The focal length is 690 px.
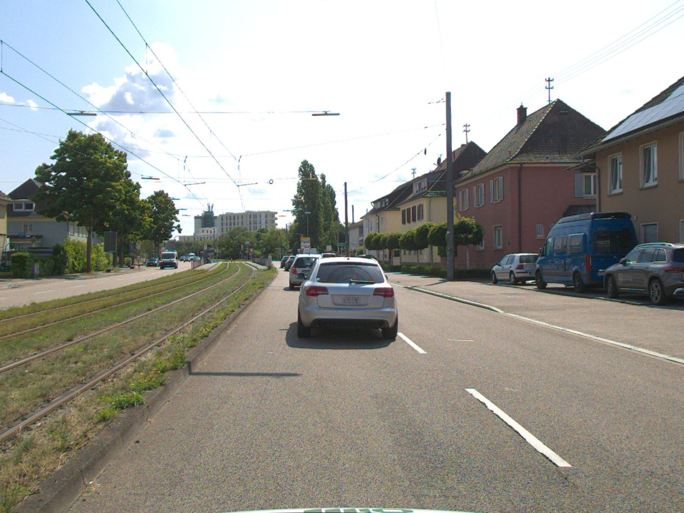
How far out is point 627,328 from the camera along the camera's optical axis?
14773 millimetres

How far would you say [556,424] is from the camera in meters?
6.43

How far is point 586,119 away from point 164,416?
42429 millimetres

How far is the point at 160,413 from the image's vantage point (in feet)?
22.1

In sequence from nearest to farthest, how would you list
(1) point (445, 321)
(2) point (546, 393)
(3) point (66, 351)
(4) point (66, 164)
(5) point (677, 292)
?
(2) point (546, 393) → (3) point (66, 351) → (1) point (445, 321) → (5) point (677, 292) → (4) point (66, 164)

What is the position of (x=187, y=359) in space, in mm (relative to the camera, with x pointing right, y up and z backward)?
(-1966, -1252, -8737)

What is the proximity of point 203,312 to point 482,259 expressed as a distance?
3248 cm

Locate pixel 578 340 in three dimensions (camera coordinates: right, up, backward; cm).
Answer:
(437, -149, -1290)

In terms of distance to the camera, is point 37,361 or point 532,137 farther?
point 532,137

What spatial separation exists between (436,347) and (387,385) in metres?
3.58

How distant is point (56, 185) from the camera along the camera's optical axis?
60.4 m

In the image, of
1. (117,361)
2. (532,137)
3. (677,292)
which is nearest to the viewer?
(117,361)

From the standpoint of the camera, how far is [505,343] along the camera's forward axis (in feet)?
40.6

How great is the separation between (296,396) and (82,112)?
36376mm

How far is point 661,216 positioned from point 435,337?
1622cm

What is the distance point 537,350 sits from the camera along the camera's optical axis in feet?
37.2

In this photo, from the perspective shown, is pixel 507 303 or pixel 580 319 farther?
pixel 507 303

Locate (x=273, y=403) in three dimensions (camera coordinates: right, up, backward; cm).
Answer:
(-72, -147, -723)

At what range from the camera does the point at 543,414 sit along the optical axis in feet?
22.6

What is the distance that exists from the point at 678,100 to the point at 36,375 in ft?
78.1

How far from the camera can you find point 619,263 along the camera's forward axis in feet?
73.2

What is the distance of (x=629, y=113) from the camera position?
30.0 metres

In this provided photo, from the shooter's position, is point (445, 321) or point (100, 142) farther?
point (100, 142)
